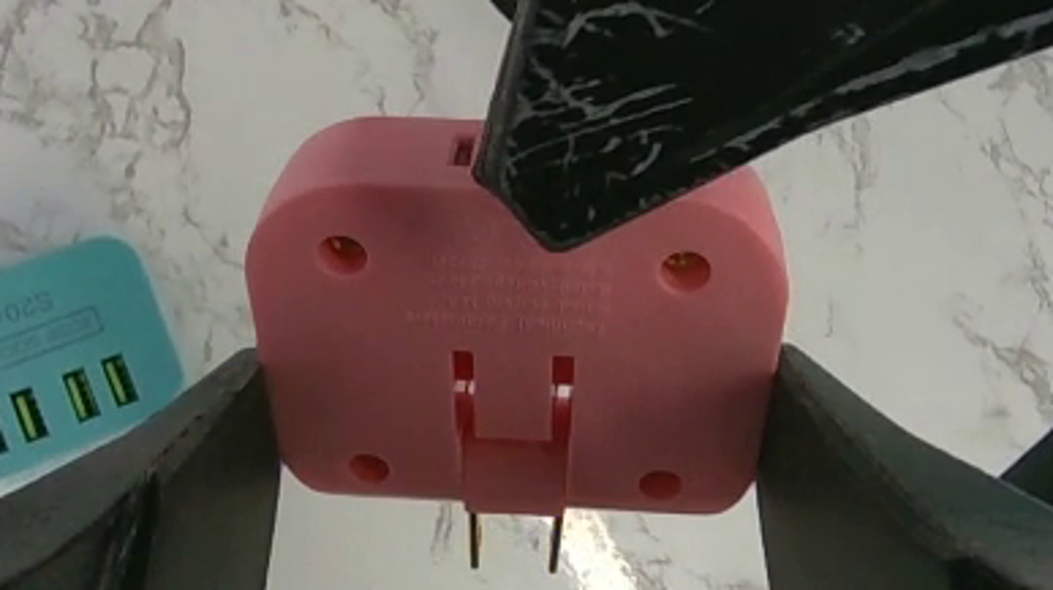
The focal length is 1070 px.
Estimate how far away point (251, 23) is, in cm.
32.3
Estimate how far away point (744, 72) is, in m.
0.092
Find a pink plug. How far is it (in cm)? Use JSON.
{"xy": [512, 314], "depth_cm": 12.6}
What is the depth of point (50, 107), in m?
0.300
